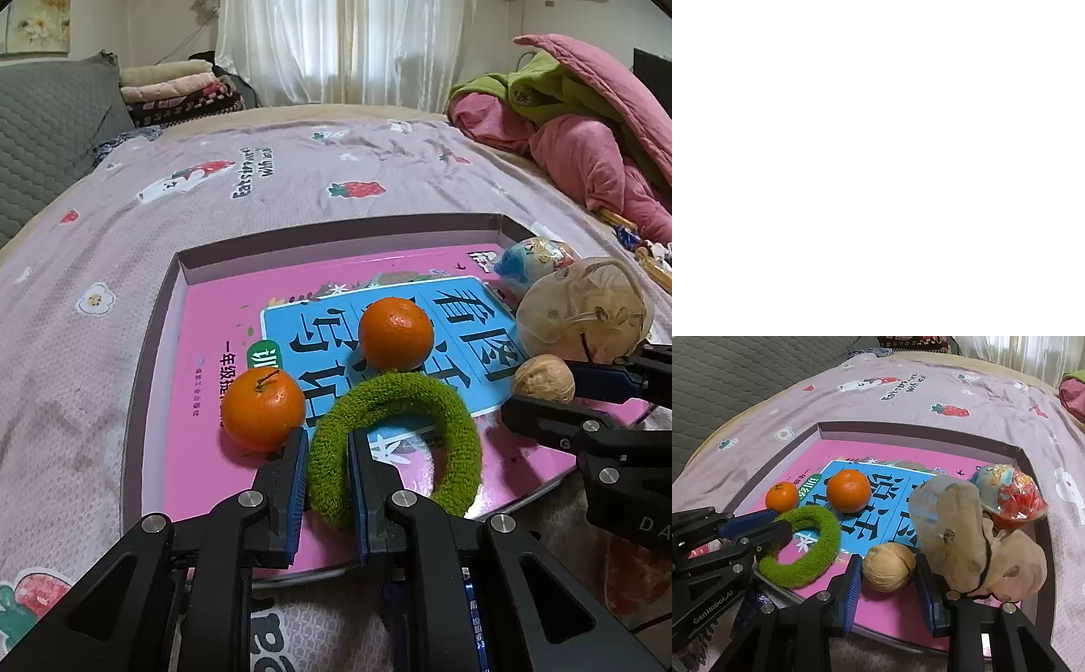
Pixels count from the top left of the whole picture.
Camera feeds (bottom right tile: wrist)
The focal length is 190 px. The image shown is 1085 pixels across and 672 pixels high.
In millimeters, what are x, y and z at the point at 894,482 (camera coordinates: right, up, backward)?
(17, 23, -197)

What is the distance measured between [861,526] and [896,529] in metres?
0.030

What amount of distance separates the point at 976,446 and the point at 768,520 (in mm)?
244

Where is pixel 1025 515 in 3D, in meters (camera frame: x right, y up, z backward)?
(0.104, -0.007, -0.105)

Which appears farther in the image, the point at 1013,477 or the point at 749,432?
the point at 749,432

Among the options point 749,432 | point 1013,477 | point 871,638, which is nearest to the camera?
point 871,638

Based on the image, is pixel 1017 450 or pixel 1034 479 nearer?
pixel 1034 479

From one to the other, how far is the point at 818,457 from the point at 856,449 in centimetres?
5.5

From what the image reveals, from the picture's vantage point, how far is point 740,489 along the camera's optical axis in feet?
0.600

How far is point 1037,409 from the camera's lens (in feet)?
1.061

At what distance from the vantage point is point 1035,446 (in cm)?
22.8

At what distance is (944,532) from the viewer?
8.6cm

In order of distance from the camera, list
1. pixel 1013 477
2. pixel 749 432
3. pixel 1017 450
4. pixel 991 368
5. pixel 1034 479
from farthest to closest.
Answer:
pixel 991 368 → pixel 749 432 → pixel 1017 450 → pixel 1034 479 → pixel 1013 477

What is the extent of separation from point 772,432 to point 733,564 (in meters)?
0.331

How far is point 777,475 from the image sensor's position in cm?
23.2

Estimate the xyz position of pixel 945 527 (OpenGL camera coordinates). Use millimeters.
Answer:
(32, -11, -85)

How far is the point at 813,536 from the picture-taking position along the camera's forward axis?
0.529 ft

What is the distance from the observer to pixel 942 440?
8.79 inches

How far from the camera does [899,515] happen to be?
16.6 centimetres

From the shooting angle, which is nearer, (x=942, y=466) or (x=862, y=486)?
(x=862, y=486)

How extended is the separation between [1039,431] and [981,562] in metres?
0.379

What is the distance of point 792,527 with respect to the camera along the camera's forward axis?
161 millimetres

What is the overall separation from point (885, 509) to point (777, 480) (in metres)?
0.159
